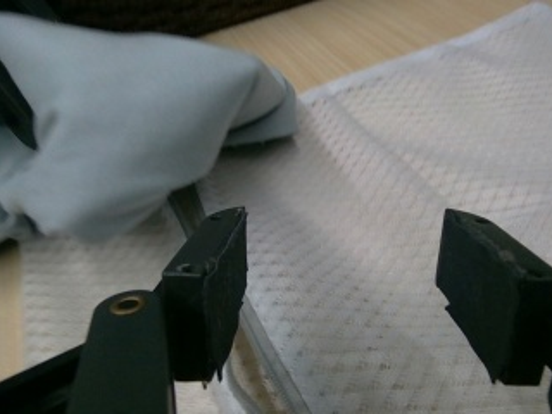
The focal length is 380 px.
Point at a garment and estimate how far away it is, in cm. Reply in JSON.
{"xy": [106, 130], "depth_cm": 13.9}
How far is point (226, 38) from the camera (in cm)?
30.8
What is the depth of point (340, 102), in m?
0.236
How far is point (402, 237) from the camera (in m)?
0.168
